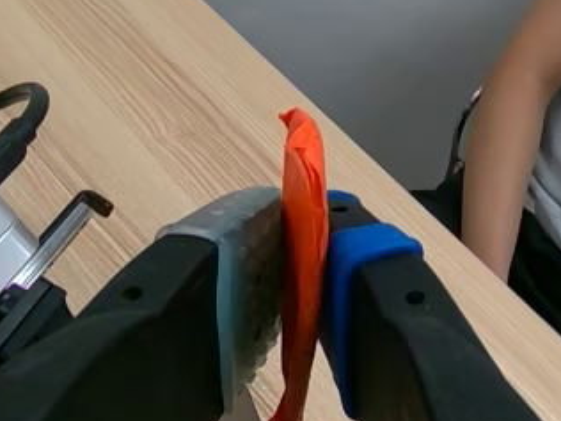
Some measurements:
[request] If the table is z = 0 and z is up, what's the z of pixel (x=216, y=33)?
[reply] 0 millimeters
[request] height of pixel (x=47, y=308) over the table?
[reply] 189 millimeters
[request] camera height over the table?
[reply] 420 millimeters
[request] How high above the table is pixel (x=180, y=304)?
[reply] 339 millimeters
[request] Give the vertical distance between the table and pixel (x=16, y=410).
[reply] 351 millimeters
